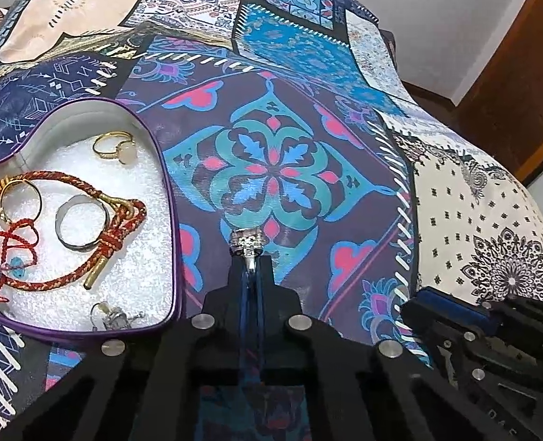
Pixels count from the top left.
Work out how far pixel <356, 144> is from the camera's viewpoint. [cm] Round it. About 18 centimeters from the camera.
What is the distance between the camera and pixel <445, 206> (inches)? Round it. Its depth is about 8 inches.
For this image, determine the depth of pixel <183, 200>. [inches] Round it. It's roughly 5 inches from the lens.
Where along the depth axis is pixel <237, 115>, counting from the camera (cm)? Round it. Close to 16 centimeters.
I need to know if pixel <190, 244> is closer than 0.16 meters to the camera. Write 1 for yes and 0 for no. 1
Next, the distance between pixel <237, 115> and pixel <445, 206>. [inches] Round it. roughly 7 inches
